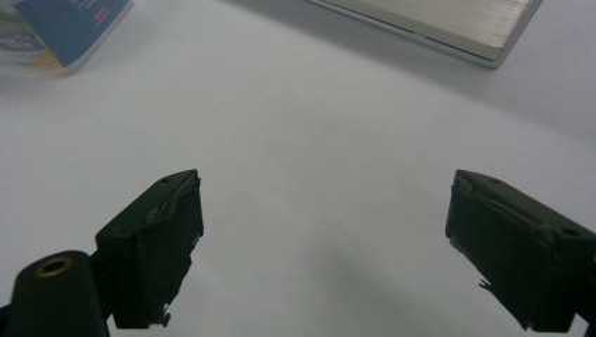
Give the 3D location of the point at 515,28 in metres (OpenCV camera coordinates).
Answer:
(0.142, -0.091, 0.198)

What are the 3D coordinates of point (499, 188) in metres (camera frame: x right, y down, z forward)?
(0.053, 0.005, 0.080)

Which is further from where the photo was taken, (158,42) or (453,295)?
(158,42)

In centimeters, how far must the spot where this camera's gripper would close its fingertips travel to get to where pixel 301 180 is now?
6.0

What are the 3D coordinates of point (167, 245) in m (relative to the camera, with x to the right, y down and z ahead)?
(-0.031, 0.018, 0.073)

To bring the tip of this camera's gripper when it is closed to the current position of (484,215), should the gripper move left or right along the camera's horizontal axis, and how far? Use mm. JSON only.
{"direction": "right", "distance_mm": 39}

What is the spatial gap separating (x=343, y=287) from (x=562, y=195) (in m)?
0.129

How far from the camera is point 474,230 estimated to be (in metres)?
0.082

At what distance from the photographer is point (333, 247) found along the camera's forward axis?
0.496ft

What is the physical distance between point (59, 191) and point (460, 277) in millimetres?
216

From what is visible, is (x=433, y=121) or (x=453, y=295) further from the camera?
(x=433, y=121)

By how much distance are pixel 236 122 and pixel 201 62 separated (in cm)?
6.8

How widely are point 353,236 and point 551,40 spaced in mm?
226

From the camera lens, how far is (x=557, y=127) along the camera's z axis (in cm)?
18.8

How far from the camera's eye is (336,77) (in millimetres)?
216

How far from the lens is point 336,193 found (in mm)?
167

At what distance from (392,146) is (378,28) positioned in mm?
117

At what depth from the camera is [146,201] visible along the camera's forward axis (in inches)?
2.97

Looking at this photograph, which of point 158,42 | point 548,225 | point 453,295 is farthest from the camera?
point 158,42

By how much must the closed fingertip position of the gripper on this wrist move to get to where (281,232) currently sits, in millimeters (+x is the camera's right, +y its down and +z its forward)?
(-17, 26, 44)

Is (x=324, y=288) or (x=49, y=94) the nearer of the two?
(x=324, y=288)

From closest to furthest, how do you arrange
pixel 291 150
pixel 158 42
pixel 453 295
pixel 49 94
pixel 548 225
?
pixel 548 225 < pixel 453 295 < pixel 291 150 < pixel 49 94 < pixel 158 42

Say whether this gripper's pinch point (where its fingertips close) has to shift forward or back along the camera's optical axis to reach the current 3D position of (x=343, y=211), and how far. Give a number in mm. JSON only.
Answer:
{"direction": "forward", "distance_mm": 49}

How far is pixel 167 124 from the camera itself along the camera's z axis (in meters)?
0.197

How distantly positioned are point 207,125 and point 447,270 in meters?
0.158

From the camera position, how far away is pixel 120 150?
186 millimetres

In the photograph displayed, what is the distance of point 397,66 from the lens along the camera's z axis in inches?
8.68
